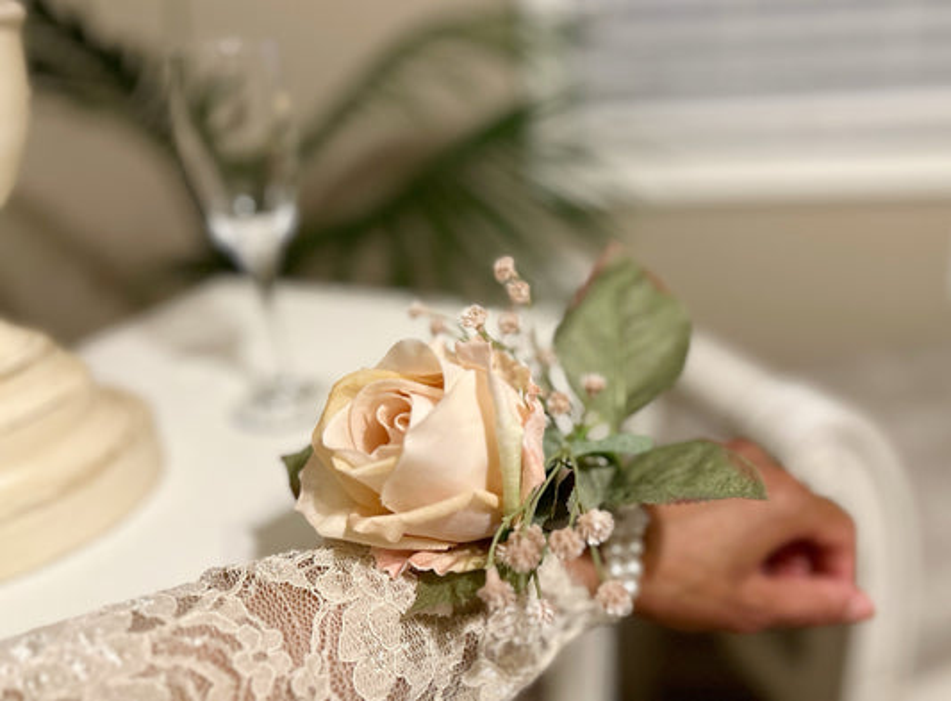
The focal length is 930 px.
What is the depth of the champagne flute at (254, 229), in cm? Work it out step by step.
Edges: (222, 36), (286, 429)
Physical span ≈ 27.9 cm
Span in pixels = √((286 - 222)² + (429 - 36)²) = 398 px
Depth = focal length · physical span / span in pixels = 930 · 27.9 / 398 = 65.2 cm
